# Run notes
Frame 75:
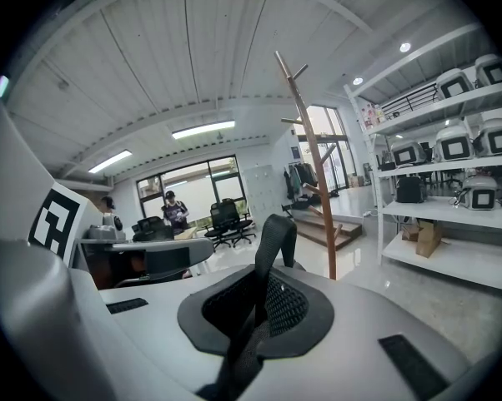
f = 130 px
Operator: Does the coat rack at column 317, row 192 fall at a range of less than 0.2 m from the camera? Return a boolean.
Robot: False
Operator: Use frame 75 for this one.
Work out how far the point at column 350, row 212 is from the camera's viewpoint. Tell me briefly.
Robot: Depth: 2.01 m.
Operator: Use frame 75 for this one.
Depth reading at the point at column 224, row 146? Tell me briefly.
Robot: 3.68 m from the camera.
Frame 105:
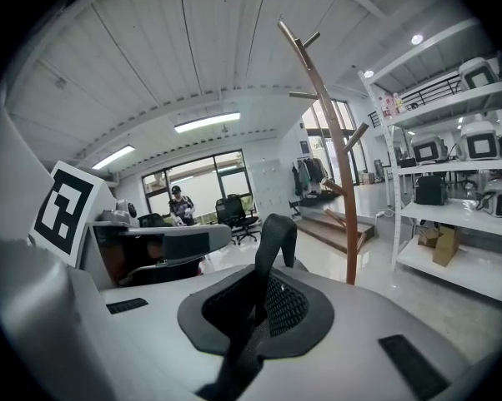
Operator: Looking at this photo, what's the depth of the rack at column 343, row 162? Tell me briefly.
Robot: 0.27 m or so.
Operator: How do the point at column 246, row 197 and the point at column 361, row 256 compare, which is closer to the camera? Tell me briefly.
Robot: Should be the point at column 361, row 256.
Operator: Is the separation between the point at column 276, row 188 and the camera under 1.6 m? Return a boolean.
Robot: False
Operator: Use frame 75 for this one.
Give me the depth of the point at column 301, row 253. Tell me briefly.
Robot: About 1.84 m.
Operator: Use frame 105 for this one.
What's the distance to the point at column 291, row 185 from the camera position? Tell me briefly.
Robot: About 3.84 m from the camera.
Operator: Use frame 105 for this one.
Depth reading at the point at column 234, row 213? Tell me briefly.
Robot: It's about 3.04 m away.
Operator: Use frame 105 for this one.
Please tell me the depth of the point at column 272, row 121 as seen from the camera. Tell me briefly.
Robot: Around 3.07 m.
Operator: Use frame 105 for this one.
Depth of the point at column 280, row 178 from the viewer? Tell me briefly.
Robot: The depth is 3.40 m.
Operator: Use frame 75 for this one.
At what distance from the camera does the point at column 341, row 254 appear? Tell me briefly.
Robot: Close to 1.42 m.
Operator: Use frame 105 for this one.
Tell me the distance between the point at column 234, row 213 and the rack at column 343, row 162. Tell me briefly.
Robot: Roughly 2.87 m in a straight line.
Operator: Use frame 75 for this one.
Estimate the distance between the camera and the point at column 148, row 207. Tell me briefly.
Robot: It's about 3.55 m away.
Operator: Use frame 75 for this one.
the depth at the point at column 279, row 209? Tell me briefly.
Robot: Around 3.62 m.
